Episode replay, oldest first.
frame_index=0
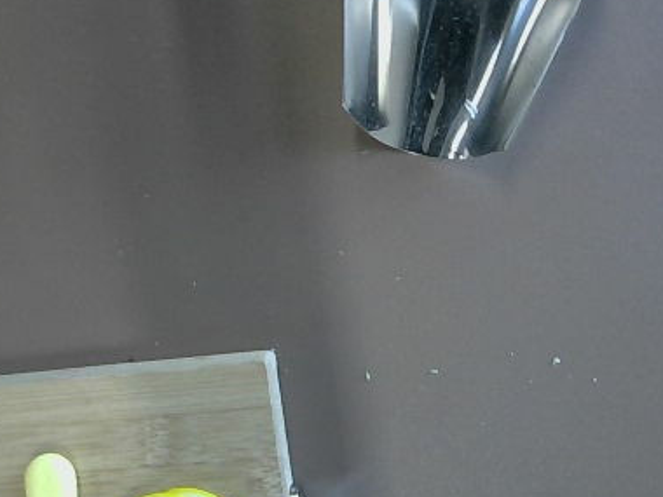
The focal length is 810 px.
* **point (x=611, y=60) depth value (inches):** 12.8
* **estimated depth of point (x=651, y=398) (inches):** 13.5
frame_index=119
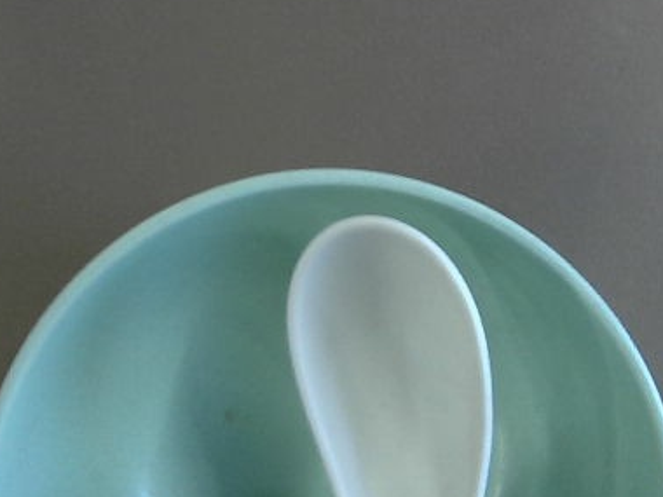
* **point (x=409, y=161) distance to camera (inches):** 8.1
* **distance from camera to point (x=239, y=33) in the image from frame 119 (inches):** 8.2
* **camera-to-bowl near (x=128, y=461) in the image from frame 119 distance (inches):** 7.4
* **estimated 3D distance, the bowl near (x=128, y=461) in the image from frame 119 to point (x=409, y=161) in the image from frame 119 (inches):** 3.9
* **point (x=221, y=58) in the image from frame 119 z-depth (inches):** 8.2
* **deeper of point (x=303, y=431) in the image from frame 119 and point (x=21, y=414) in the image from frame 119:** point (x=303, y=431) in the image from frame 119
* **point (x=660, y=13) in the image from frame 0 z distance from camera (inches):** 12.7
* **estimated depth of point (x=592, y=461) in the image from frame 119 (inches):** 7.1
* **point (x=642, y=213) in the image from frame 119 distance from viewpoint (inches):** 8.1
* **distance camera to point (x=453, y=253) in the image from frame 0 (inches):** 13.6
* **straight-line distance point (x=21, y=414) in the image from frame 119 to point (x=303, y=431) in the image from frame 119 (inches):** 2.7
